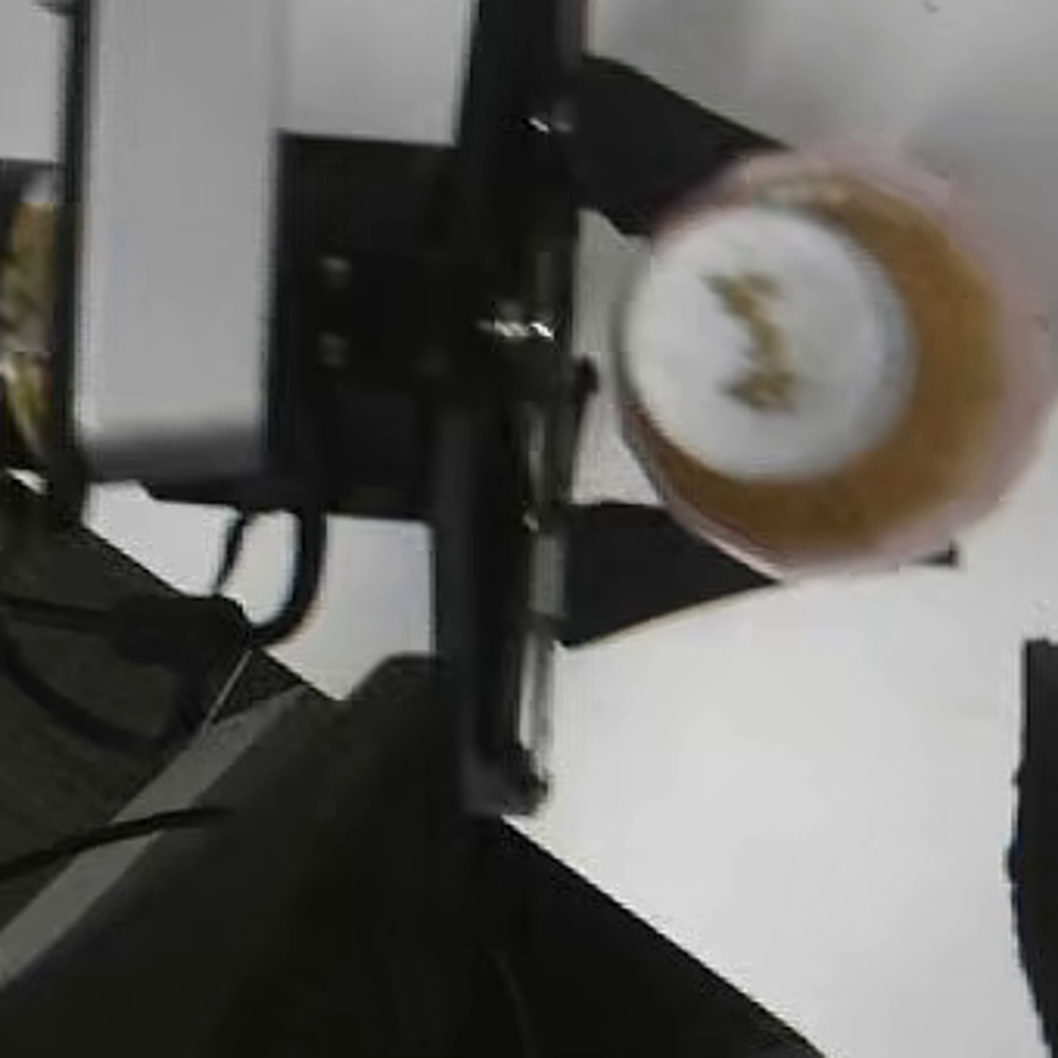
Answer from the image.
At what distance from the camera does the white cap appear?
~16.2 centimetres
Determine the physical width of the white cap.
~3.1 centimetres
